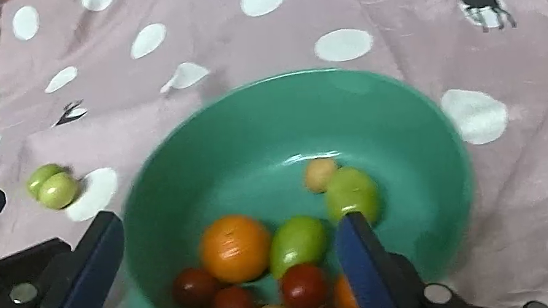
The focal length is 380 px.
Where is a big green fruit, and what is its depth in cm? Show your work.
Pixel: (301, 236)
Opposite edges: (270, 254), (326, 231)
Size in pixels = √((326 - 270)² + (254 - 231)²) = 61 px
Actual size ≈ 3.8 cm
Depth = focal length · actual size / size in pixels = 380 · 3.8 / 61 = 23.7 cm
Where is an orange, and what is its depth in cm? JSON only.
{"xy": [233, 251], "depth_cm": 22.4}
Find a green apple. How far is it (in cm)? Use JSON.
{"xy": [349, 192], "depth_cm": 23.5}
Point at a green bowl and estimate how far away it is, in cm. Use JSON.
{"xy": [240, 156], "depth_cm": 30.2}
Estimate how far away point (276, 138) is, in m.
0.300
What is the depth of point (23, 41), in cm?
69.8
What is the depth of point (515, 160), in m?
0.234
